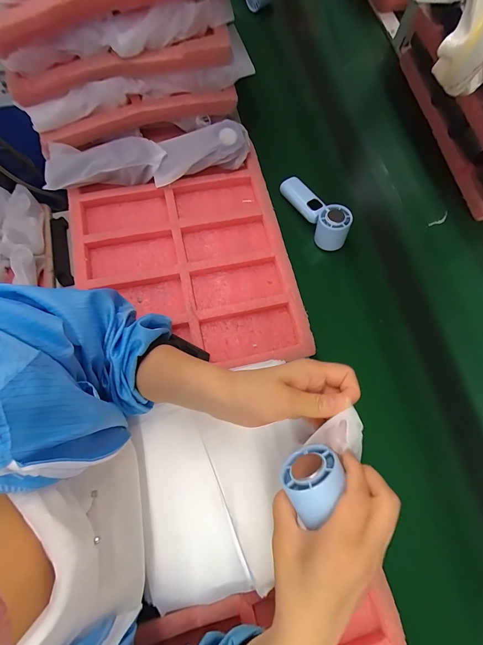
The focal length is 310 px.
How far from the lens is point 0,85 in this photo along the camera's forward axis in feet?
2.12

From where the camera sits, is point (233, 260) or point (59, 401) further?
point (233, 260)

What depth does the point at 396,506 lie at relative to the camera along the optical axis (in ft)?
0.78

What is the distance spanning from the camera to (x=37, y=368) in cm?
22.7

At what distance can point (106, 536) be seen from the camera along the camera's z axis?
0.28m

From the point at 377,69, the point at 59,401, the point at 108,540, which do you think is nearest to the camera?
the point at 59,401

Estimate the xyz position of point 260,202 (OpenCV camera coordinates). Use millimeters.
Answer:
(33, -212, 543)

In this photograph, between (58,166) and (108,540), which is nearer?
(108,540)

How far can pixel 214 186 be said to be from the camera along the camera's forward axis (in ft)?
1.81

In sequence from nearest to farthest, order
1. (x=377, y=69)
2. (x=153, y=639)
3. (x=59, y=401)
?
(x=59, y=401) < (x=153, y=639) < (x=377, y=69)

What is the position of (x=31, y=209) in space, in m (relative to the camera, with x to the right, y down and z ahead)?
(-0.540, -0.291, 0.793)

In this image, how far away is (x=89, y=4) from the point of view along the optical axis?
38.3 centimetres

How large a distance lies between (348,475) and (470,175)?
63.0 cm

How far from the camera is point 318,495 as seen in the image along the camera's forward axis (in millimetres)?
239

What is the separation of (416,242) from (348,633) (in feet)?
1.96

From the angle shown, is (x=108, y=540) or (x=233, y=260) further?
(x=233, y=260)

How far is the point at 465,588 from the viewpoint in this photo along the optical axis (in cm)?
41.9

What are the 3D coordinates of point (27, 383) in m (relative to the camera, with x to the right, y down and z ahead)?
(-0.152, 0.043, 0.218)

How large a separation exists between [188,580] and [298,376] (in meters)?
0.29

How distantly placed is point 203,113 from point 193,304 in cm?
35.5

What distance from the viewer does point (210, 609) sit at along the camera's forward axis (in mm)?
354

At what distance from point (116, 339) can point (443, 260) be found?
1.957ft

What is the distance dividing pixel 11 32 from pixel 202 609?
722 mm
